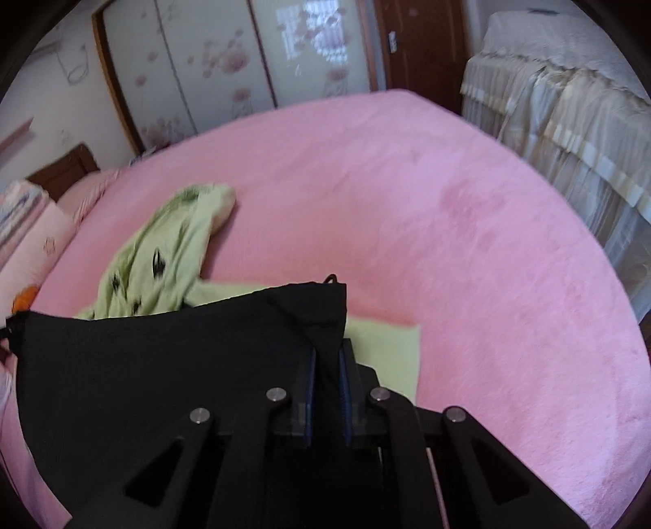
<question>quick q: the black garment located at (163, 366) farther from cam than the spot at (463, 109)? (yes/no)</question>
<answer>no</answer>
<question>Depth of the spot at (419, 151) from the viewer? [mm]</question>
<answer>386 mm</answer>
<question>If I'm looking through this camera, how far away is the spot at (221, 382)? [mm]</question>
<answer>155 mm</answer>
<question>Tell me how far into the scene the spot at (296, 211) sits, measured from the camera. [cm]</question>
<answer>32.4 cm</answer>
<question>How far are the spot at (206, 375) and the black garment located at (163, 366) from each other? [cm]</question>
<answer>5.0 cm</answer>
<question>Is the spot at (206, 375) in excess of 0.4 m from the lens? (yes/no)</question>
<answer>no</answer>
